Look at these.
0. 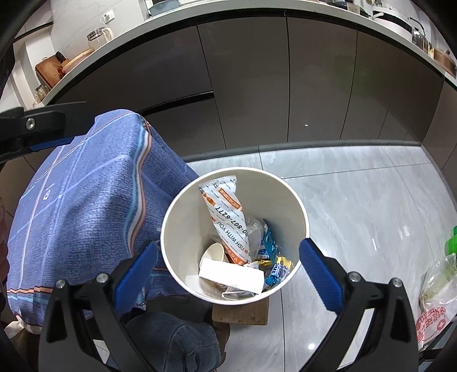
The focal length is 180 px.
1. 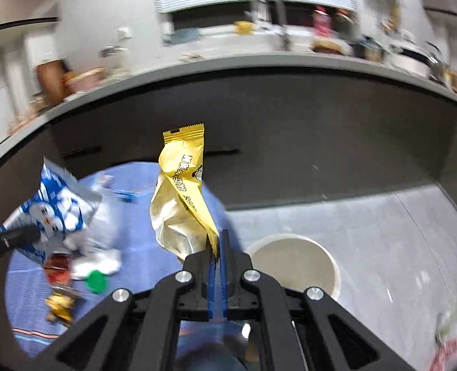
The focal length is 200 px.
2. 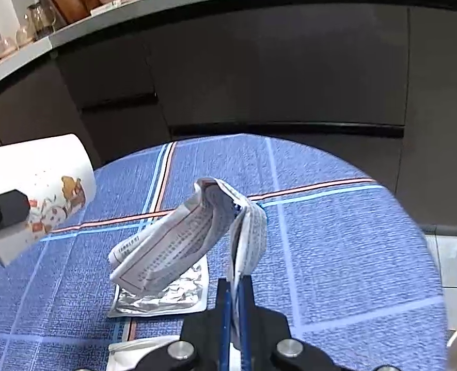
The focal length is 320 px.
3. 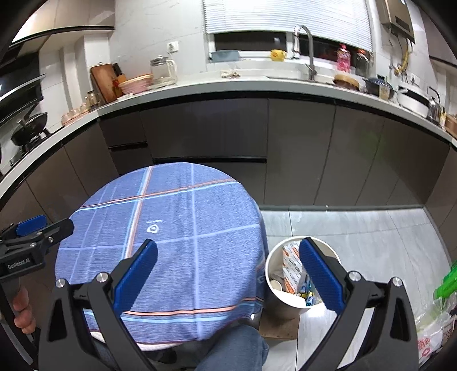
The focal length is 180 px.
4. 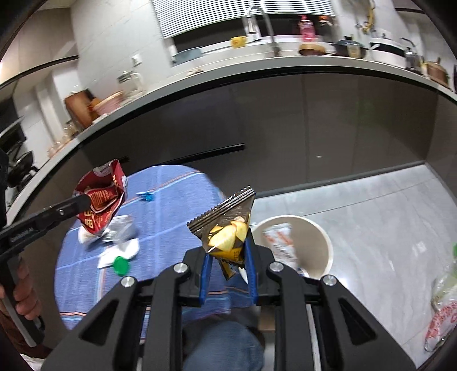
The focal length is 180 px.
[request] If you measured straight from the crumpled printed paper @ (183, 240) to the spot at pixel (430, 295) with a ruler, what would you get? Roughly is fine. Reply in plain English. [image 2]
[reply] A straight line from the crumpled printed paper @ (183, 240) to the spot at pixel (430, 295) would be 21 cm long.
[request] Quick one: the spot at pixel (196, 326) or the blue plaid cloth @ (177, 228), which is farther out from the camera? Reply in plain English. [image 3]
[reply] Measured from the camera, the farther of the blue plaid cloth @ (177, 228) and the spot at pixel (196, 326) is the blue plaid cloth @ (177, 228).
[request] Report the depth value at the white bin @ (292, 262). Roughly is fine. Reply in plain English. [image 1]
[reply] The white bin @ (292, 262) sits 41 cm from the camera.
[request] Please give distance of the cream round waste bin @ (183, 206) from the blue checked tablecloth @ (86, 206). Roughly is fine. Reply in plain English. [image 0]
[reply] From the cream round waste bin @ (183, 206) to the blue checked tablecloth @ (86, 206) it is 14 cm.
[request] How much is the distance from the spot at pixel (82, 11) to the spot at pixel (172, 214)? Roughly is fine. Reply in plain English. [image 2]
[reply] The Euclidean distance from the spot at pixel (82, 11) to the spot at pixel (172, 214) measures 140 cm.
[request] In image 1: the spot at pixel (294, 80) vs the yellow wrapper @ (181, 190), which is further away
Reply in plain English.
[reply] Ranking the spot at pixel (294, 80) and the yellow wrapper @ (181, 190) by depth, the farther comes out as the spot at pixel (294, 80).
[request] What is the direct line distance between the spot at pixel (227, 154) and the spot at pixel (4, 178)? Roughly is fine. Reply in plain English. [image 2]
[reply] The estimated distance from the spot at pixel (4, 178) to the spot at pixel (227, 154) is 32 cm.
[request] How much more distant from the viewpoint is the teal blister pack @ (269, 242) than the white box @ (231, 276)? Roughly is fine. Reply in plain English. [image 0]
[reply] The range offset of the teal blister pack @ (269, 242) beyond the white box @ (231, 276) is 6 cm.
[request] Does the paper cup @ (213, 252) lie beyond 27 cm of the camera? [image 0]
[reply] Yes.
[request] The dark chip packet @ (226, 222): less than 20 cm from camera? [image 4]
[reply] Yes.
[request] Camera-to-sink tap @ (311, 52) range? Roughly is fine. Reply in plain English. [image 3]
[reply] The camera's distance to the sink tap @ (311, 52) comes out to 83 cm.
